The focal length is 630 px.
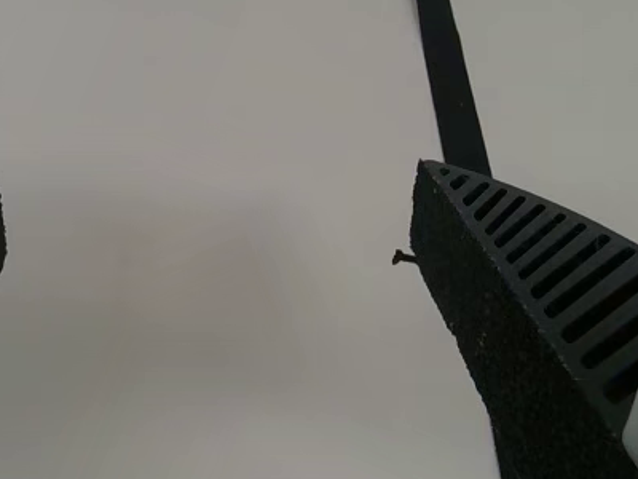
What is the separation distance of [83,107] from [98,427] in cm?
18.5

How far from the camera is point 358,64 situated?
38.8cm

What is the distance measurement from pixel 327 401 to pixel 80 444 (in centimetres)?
10.3

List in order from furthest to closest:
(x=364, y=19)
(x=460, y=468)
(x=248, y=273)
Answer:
(x=364, y=19)
(x=248, y=273)
(x=460, y=468)

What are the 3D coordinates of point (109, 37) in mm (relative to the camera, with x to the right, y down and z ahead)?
(-134, -129, 382)

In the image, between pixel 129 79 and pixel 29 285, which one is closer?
pixel 29 285

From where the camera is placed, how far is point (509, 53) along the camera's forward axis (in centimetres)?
40.6

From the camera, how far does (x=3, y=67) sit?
35.8 centimetres

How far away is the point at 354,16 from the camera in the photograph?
0.413m

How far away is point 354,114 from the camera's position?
14.36 inches

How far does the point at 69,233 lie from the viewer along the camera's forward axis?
0.302 metres

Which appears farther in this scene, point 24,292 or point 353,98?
point 353,98

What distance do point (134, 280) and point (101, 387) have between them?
0.052 metres

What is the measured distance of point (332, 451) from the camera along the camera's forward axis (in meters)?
0.263

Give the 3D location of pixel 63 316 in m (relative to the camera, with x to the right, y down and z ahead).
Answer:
(-0.117, 0.036, 0.279)

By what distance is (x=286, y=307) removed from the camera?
0.295 m

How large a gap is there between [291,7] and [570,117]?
0.617 ft

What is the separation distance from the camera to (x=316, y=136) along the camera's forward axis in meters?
0.353

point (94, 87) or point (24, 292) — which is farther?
point (94, 87)

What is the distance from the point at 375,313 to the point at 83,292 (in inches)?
5.37

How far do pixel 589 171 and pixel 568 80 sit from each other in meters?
0.073

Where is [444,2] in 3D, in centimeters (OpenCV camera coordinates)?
(8.5, -16.2, 42.9)

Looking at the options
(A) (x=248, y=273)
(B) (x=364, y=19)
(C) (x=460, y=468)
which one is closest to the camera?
(C) (x=460, y=468)
